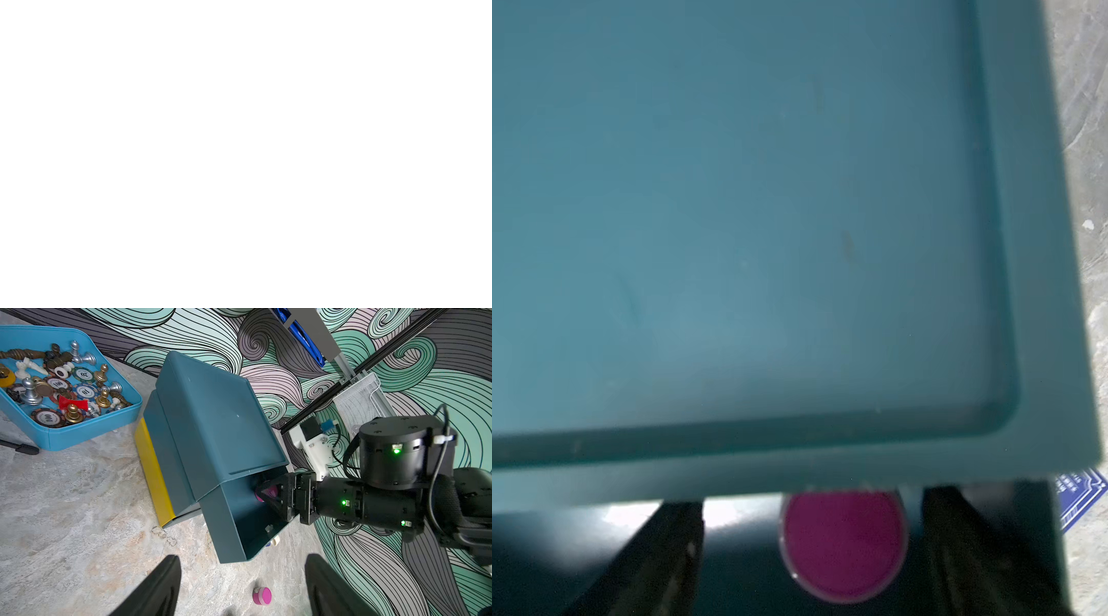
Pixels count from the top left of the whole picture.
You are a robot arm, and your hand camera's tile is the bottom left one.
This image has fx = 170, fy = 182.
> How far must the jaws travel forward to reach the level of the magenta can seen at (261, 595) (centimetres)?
Approx. 16.6 cm
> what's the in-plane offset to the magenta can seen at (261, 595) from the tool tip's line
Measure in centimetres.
Right by 4.4 cm and down by 34.8 cm
